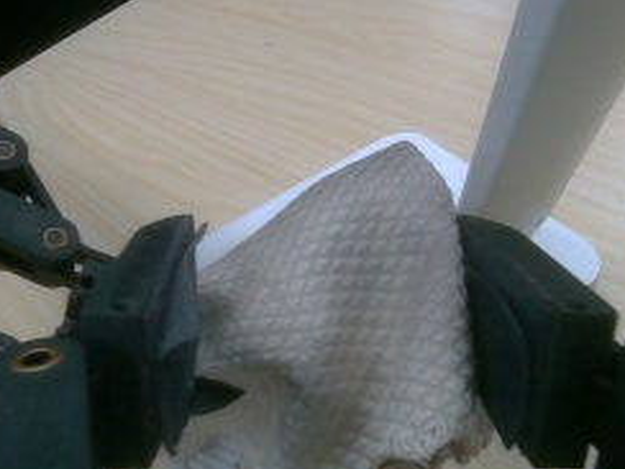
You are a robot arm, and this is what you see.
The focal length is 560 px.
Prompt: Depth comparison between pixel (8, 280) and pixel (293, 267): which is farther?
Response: Pixel (8, 280).

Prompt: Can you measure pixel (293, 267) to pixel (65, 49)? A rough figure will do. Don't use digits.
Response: Forty-four centimetres.

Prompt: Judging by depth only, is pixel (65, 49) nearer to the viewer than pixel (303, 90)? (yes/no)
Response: No.

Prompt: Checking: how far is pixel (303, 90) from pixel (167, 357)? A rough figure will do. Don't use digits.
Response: Twenty-nine centimetres.

